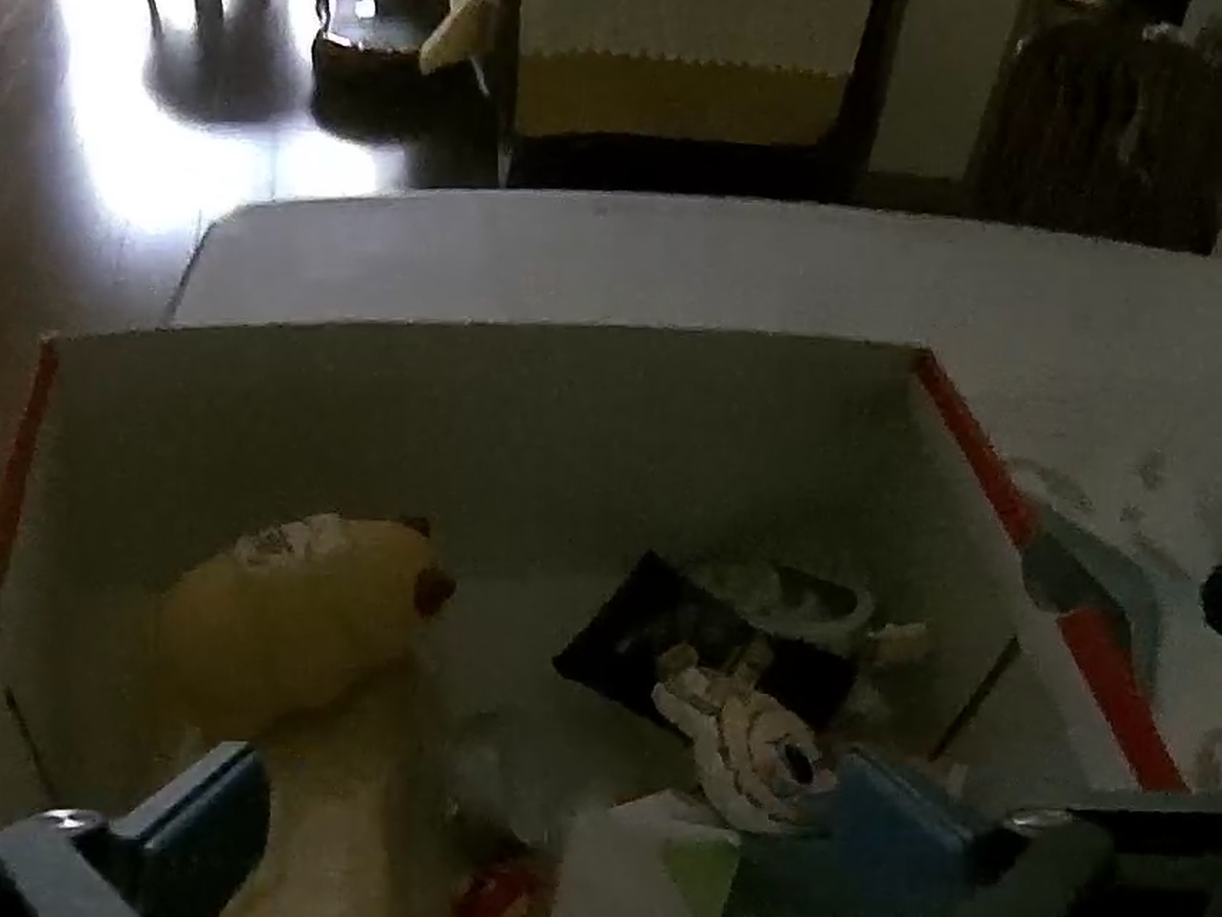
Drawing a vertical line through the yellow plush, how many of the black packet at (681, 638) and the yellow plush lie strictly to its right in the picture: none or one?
One.
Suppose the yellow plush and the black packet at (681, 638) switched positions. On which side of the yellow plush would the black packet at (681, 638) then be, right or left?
Left.
